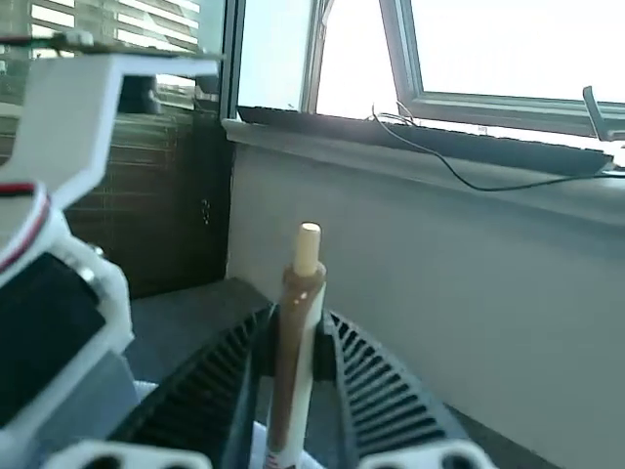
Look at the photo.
### Give the depth of pixel (337, 135) relative to the camera. Measure in cm.
Estimated at 52.3 cm.

### What is the distance between the camera and the pen seen at (294, 332), in cm?
Depth: 12.0 cm.

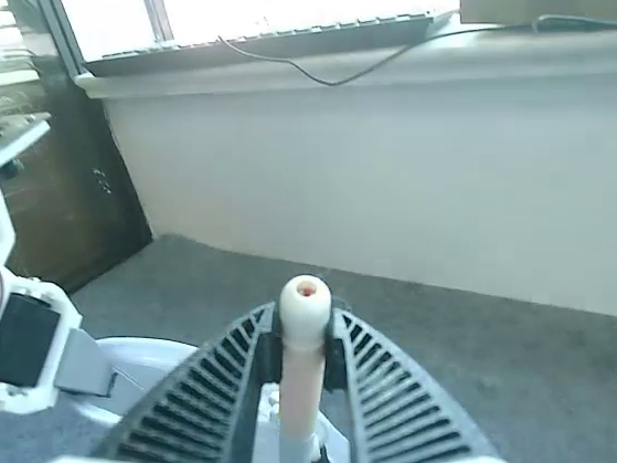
### Give the depth of pixel (485, 222) relative to the camera. Measure in cm.
Estimated at 51.7 cm.

### What is the distance between the camera and the slim cream-white pen seen at (306, 304), in cm?
Depth: 12.2 cm.

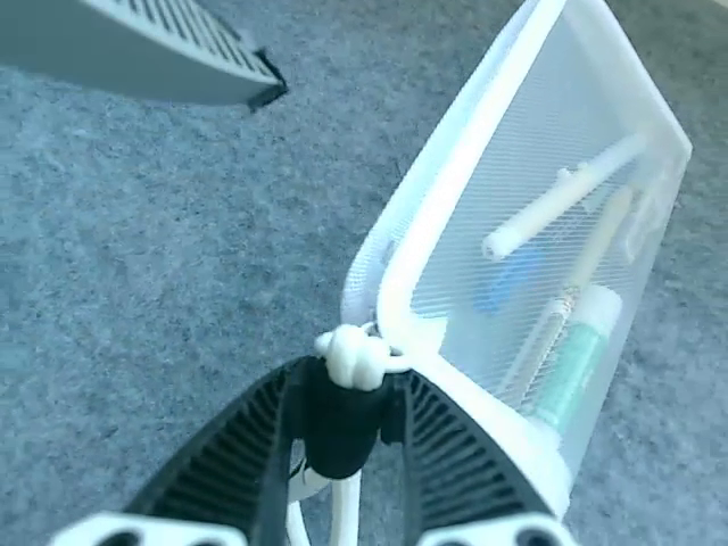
### Give the depth of pixel (137, 137) relative to the camera. Measure in cm.
Estimated at 27.2 cm.

### What is the distance between the camera and pixel (21, 366), in cm?
Depth: 21.0 cm.

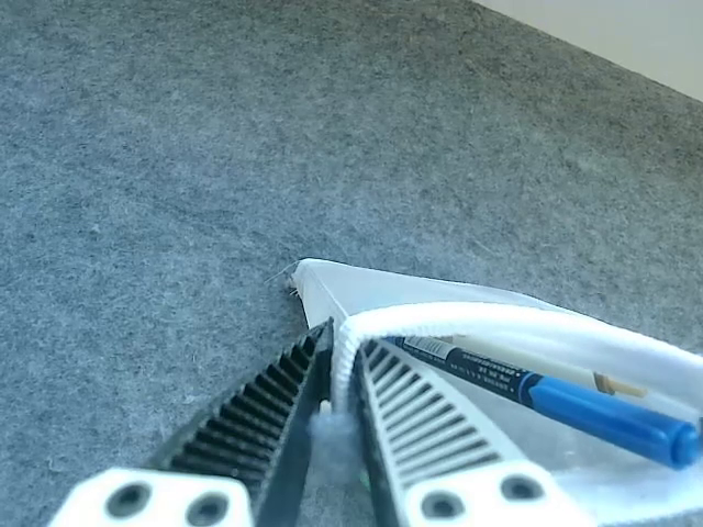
### Give the depth of the blue-capped pen seen at (593, 411) relative to the camera. Measure in cm.
Estimated at 13.4 cm.

### What is the distance between the camera and pixel (60, 393), in cm?
Depth: 25.7 cm.

